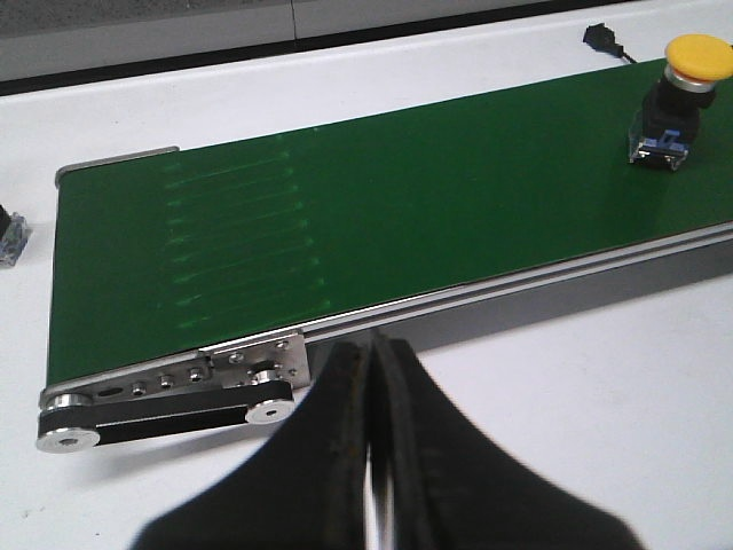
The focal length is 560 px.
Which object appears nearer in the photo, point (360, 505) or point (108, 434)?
point (360, 505)

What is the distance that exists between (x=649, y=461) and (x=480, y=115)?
24.1 cm

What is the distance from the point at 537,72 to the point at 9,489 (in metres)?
0.521

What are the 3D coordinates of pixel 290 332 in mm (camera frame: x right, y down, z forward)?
(-41, 44, 299)

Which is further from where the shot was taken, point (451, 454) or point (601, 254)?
point (601, 254)

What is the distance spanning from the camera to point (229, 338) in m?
0.295

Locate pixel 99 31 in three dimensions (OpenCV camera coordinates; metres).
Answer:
(-0.236, -0.192, 0.498)

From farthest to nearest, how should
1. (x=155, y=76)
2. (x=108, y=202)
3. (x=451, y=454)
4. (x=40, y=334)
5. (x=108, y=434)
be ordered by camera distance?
(x=155, y=76) → (x=40, y=334) → (x=108, y=202) → (x=108, y=434) → (x=451, y=454)

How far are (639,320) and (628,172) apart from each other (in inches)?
3.89

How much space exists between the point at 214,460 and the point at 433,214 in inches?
7.58

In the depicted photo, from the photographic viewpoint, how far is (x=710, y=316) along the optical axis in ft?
1.235

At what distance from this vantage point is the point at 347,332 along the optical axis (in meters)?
0.317

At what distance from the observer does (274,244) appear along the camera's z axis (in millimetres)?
332

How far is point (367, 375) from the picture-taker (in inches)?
4.28

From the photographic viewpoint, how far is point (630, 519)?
1.004 ft

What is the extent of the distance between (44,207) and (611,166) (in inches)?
16.33

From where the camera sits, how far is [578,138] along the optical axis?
0.380m

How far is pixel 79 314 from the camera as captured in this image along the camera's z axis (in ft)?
0.998

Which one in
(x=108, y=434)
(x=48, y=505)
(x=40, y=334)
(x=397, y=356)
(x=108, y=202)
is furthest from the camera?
(x=40, y=334)

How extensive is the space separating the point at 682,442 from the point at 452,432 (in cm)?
31.2

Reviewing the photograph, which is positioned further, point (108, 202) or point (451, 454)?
point (108, 202)

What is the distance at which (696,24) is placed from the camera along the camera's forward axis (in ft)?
1.898

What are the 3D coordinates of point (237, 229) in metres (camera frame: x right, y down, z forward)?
(-0.078, -0.012, 0.339)
